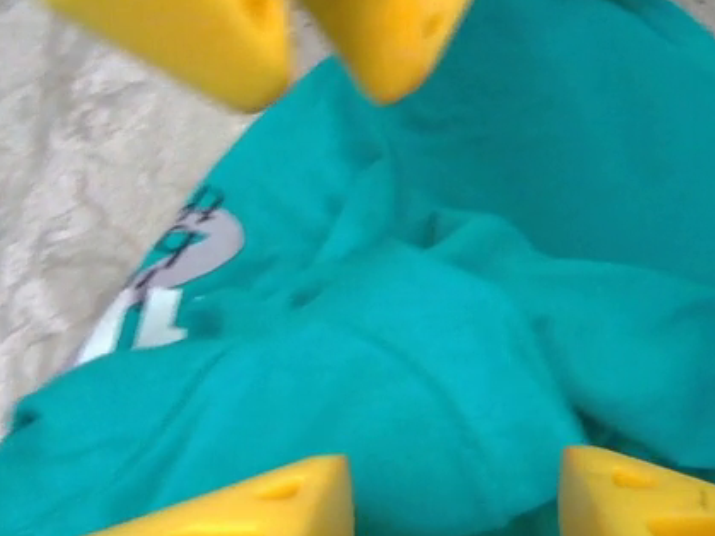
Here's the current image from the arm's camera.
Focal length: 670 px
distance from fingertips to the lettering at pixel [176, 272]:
7.6 inches
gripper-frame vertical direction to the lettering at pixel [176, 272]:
down
